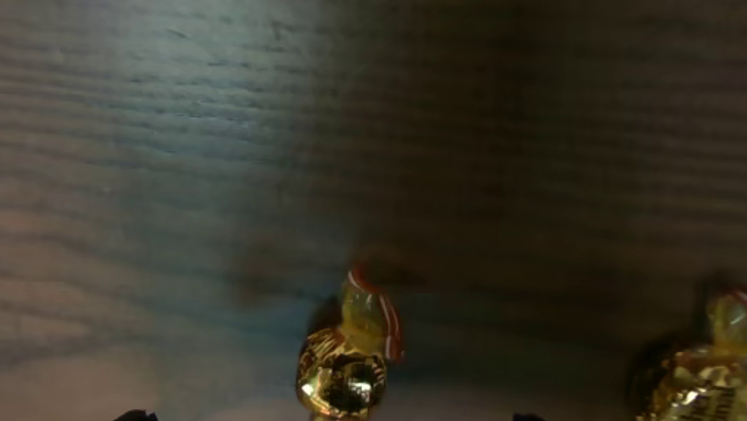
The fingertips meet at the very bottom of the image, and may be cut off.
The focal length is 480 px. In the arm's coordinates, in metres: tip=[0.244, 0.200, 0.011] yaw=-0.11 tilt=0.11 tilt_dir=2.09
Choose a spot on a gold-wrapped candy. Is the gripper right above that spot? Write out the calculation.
Gold-wrapped candy: at (342, 368)
Going straight down, the gripper lands at: (344, 375)
Offset right in the image ≈ 0.000 m
Offset up in the image ≈ 0.001 m
Image right, in the arm's axes = (cos(yaw), sin(yaw)) = (cos(-0.11), sin(-0.11)) = (0.994, -0.110)
Image up, in the arm's axes = (-sin(yaw), cos(yaw)) = (0.110, 0.994)
Move = offset right × image right + offset up × image up = 0.000 × (0.994, -0.110) + 0.001 × (0.110, 0.994) = (0.000, 0.001) m
Target = tip + move = (0.244, 0.200) + (0.000, 0.001) = (0.244, 0.201) m
Length of the move = √(0.000² + 0.001²) = 0.001 m
Lined up (within 0.02 m)? 0.001 < 0.02, so yes
